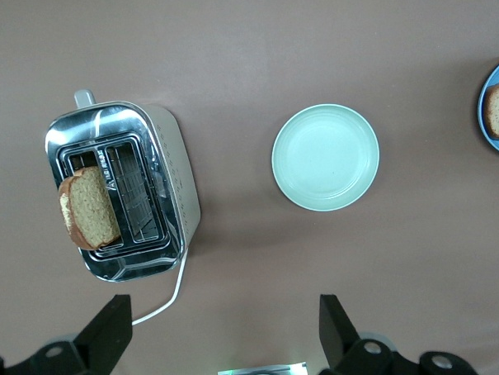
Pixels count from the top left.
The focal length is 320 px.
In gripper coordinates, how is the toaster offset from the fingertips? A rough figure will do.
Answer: Move 0.10 metres left, 0.05 metres up and 0.32 metres forward.
